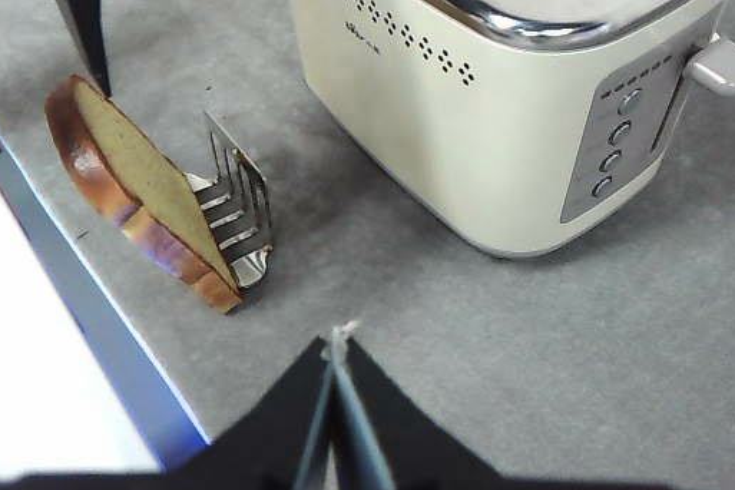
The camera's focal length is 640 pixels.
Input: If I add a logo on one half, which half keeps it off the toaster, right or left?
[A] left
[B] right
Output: A
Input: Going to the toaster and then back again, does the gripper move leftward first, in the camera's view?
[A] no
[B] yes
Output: A
